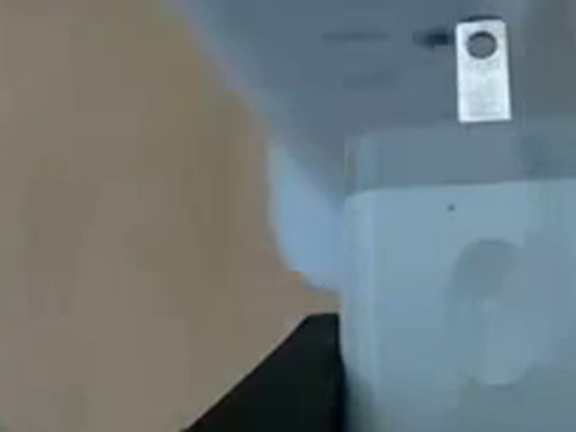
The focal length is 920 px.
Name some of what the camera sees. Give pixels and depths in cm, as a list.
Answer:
- white charger block [495, 348]: 8.6 cm
- metal prong [481, 74]: 10.0 cm

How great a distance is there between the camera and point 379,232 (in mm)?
92

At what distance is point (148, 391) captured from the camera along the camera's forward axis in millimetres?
230

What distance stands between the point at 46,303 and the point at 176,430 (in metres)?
0.053

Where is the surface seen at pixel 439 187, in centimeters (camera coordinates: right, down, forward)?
(1.5, -0.3, 9.1)

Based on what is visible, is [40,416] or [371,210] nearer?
[371,210]

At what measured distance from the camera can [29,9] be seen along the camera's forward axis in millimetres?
296

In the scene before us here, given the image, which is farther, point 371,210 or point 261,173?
point 261,173

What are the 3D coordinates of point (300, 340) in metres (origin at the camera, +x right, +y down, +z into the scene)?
(0.002, 0.013, 0.099)

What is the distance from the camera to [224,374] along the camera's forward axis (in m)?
0.224

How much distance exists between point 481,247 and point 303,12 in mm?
59

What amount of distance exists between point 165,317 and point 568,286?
0.162 metres

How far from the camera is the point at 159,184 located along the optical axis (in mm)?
253

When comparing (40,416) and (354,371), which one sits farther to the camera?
(40,416)

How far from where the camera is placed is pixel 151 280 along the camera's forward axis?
242 mm

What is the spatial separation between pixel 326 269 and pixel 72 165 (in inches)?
3.36

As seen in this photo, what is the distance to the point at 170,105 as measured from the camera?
263 mm

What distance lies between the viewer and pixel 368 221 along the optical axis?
93 mm
